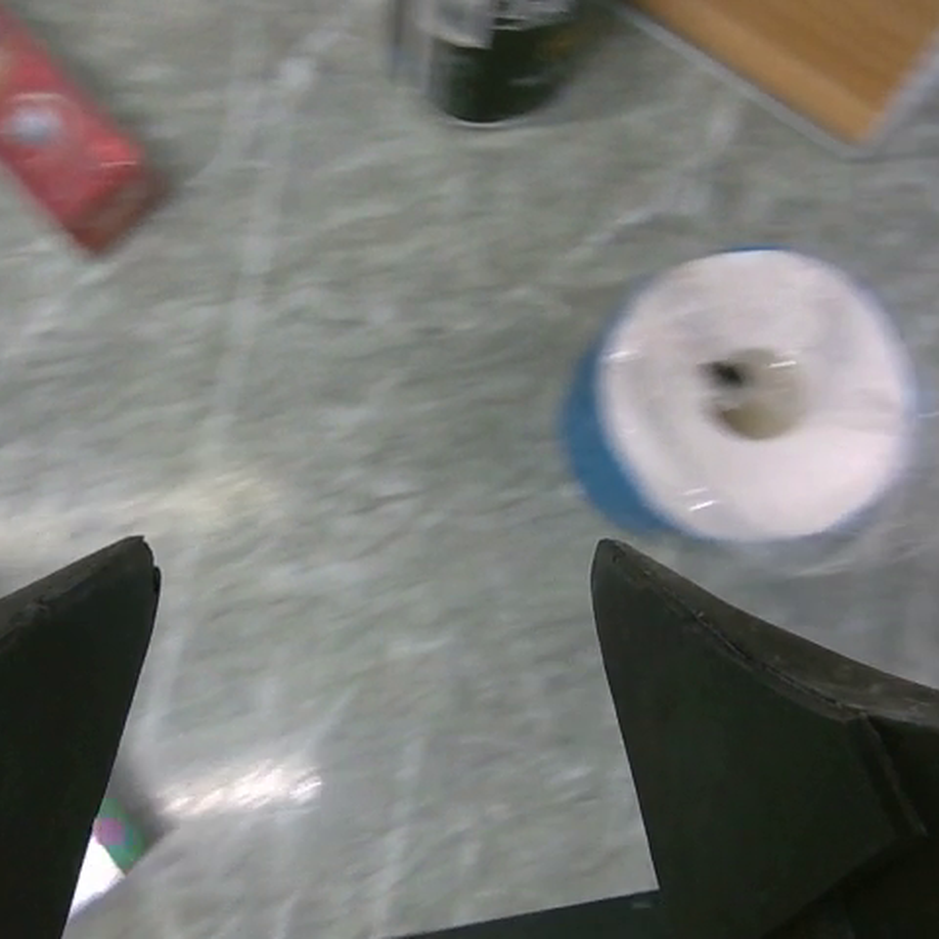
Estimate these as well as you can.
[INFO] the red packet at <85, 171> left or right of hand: Left.
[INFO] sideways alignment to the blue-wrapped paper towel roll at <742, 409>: Right: 13 cm.
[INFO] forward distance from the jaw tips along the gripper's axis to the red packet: 25 cm.
